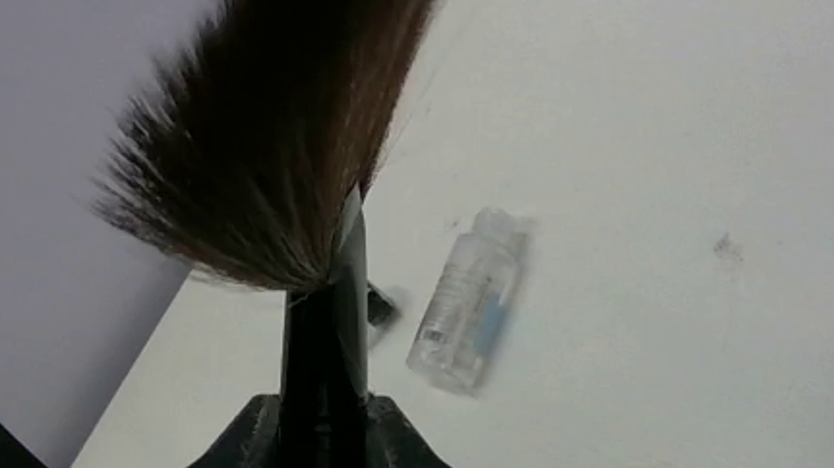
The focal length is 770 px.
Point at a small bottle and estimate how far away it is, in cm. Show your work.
Location: (463, 318)
Endpoints: (436, 386), (505, 213)
Apparent size = √((505 − 436)² + (386 − 213)²) = 186 px
Physical size ≈ 12.2 cm
Distance = focal length × physical size ÷ apparent size = 770 × 12.2 ÷ 186 = 50.5 cm
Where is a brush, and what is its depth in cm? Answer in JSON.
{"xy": [242, 163], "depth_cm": 10.8}
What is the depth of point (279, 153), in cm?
10.7
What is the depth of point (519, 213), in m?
0.524
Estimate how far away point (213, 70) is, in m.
0.106
